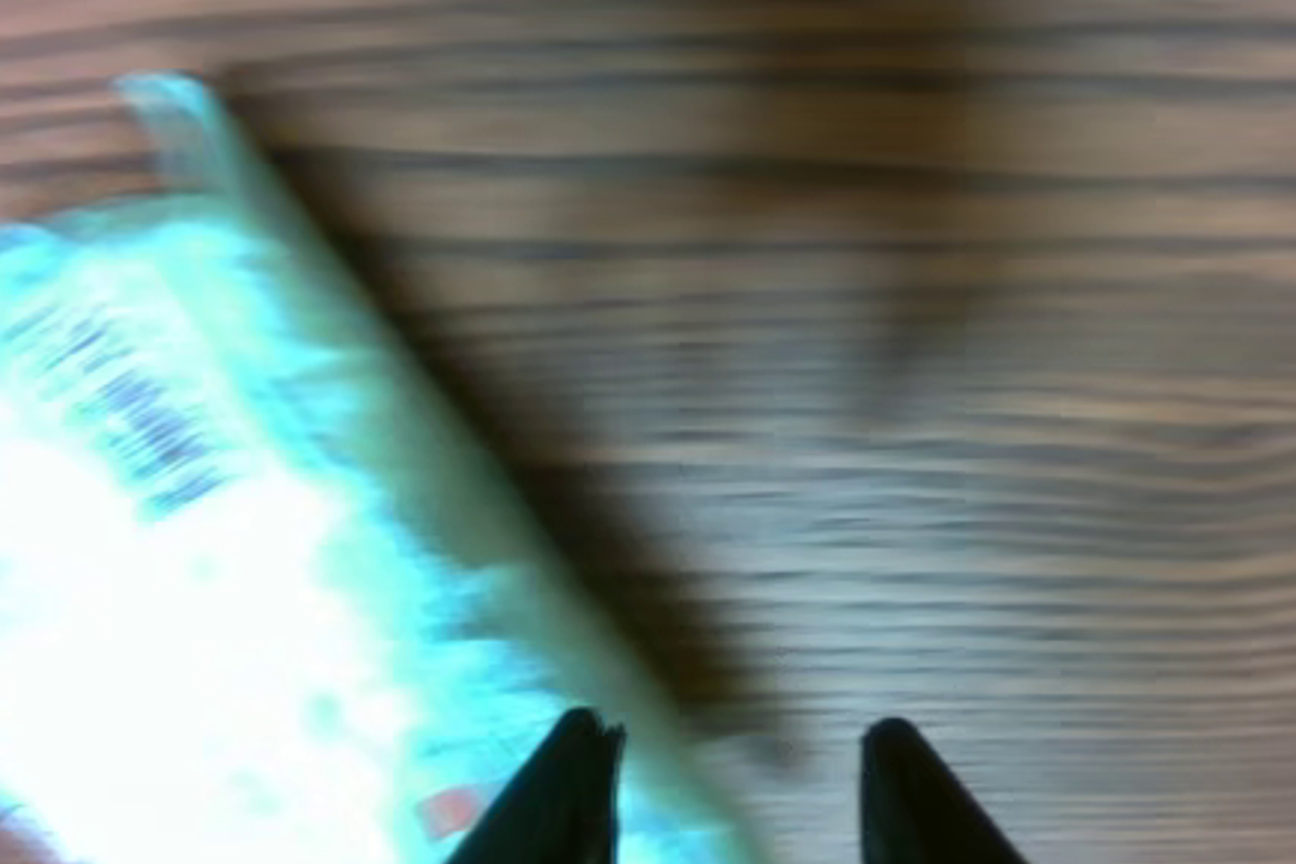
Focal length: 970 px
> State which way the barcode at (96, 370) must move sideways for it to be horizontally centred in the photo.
Right
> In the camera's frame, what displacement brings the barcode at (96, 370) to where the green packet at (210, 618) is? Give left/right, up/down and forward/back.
0.8cm to the right, 2.6cm down, 0.6cm forward
